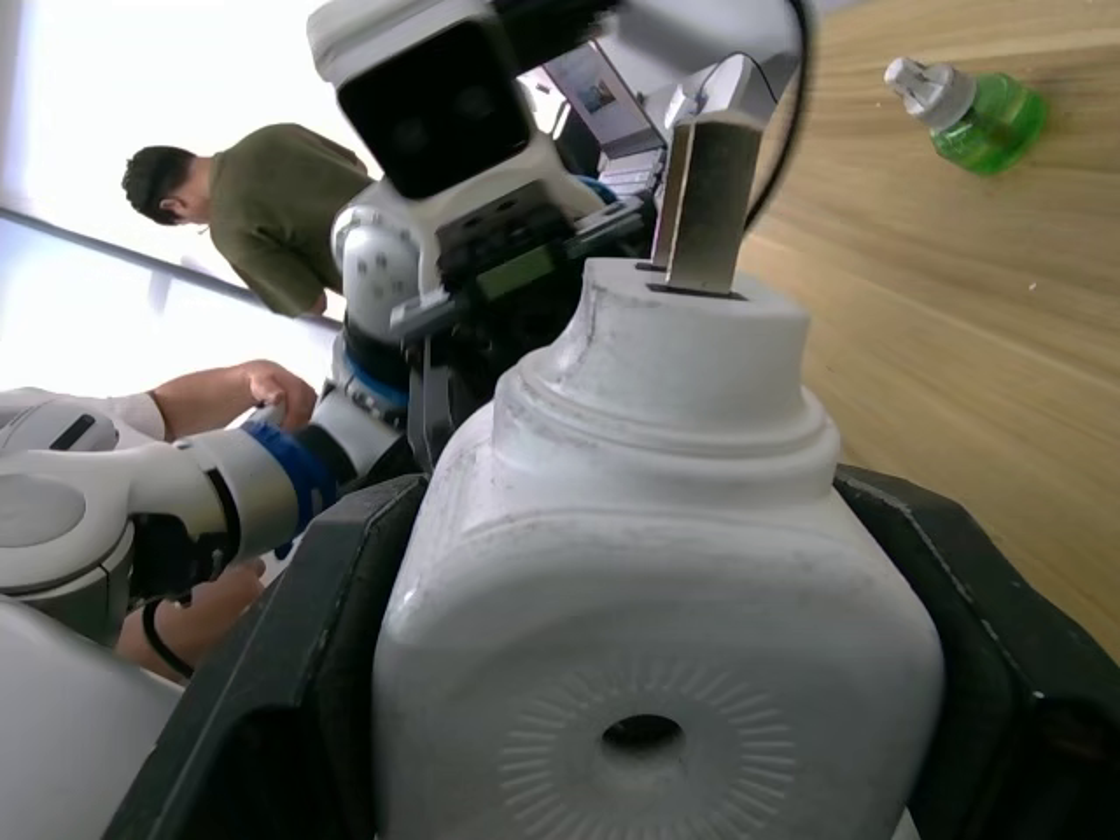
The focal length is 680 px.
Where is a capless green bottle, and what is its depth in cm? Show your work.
Position in the image: (986, 118)
Edge pixels: (886, 72), (1031, 145)
Size in the image = √((1031 − 886)² + (145 − 72)²) = 162 px
Actual size ≈ 8.0 cm
Depth = focal length × actual size ÷ size in the image = 680 × 8.0 ÷ 162 = 33.6 cm
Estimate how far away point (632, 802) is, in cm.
7.2
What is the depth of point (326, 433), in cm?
34.9
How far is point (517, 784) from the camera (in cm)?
7.0
